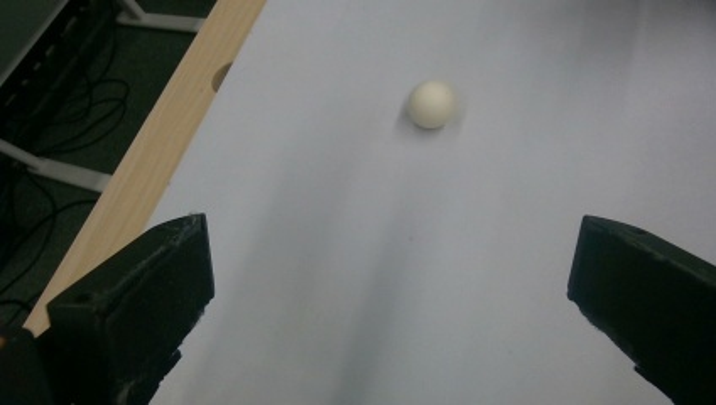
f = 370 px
From this photo, how wide is the white ball?
(A) 2 cm (B) 4 cm

(B) 4 cm

Looking at this photo, what's the depth of the white ball?
(A) 30 cm (B) 20 cm (C) 45 cm

(A) 30 cm

